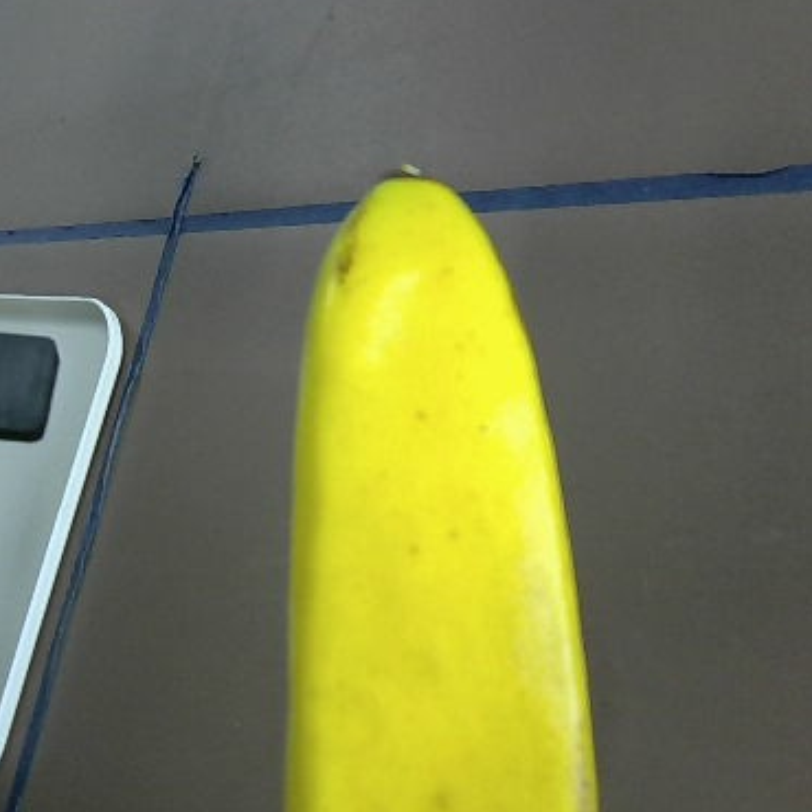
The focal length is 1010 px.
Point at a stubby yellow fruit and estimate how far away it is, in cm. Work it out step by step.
Location: (442, 753)
Opposite edges: (295, 548), (569, 548)
Size in the image = 569 - 295 = 274 px
Actual size ≈ 3.2 cm
Distance from the camera = focal length × actual size / size in the image = 1010 × 3.2 / 274 = 11.8 cm
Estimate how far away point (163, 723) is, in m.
0.45
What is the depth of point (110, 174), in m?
0.60
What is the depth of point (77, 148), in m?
0.64
